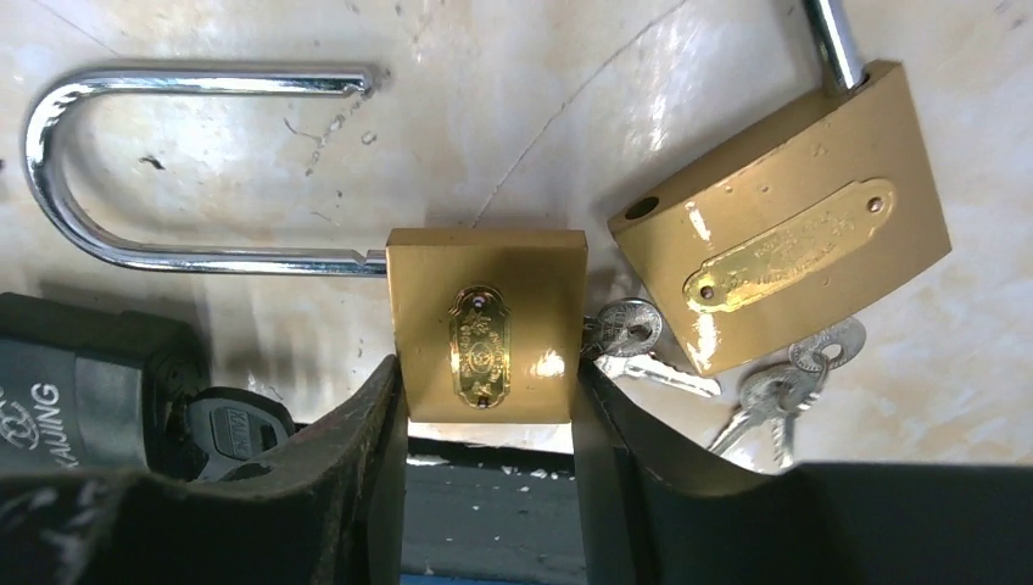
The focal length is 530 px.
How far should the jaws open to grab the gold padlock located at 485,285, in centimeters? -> Roughly 4.4 cm
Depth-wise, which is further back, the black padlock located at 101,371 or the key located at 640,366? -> The key
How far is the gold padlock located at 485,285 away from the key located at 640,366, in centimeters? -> Roughly 6.1 cm
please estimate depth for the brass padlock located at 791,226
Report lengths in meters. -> Roughly 0.116 m
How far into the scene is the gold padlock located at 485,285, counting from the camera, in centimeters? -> Roughly 11.8 cm
